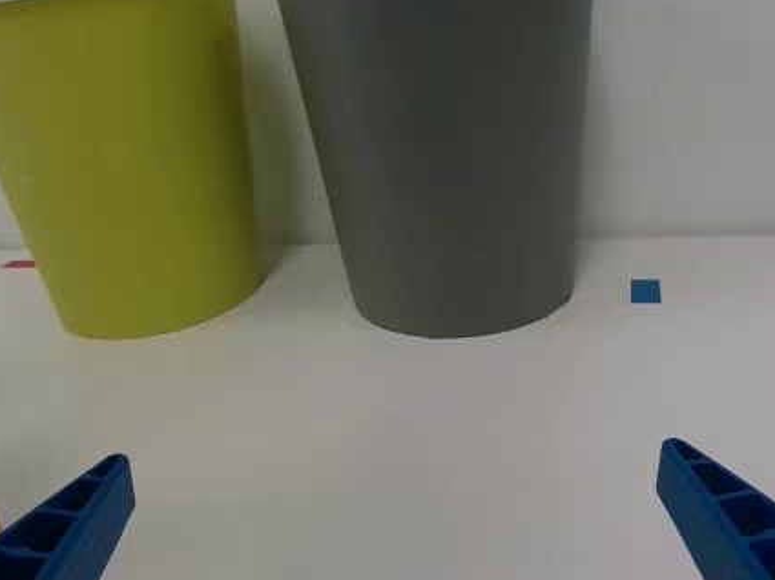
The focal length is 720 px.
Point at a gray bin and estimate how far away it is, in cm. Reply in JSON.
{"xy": [445, 119], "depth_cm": 38.4}
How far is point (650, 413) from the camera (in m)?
0.35
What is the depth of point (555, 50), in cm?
38.4
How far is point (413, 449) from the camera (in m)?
0.34
